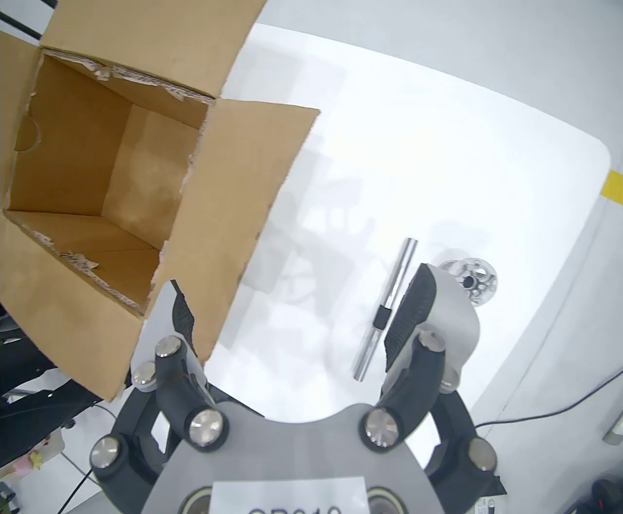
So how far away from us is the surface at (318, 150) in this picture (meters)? 0.350m
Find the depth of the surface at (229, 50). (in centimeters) 20.6cm
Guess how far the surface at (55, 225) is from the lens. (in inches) 13.1in
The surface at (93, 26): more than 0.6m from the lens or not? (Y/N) N
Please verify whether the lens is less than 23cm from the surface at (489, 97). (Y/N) N
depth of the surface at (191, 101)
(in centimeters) 25.0cm
